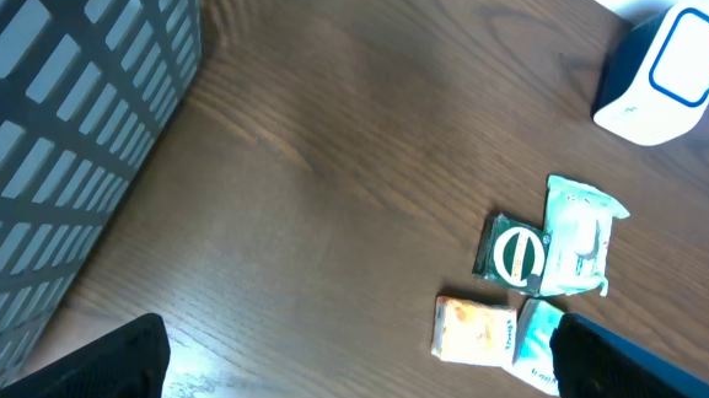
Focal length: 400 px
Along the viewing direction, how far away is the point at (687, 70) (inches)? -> about 15.6 in
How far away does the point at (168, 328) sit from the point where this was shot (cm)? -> about 32.7 cm
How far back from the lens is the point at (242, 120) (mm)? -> about 363 mm
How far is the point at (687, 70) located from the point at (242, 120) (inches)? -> about 17.5 in
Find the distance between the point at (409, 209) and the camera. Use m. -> about 0.387 m
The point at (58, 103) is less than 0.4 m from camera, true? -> yes
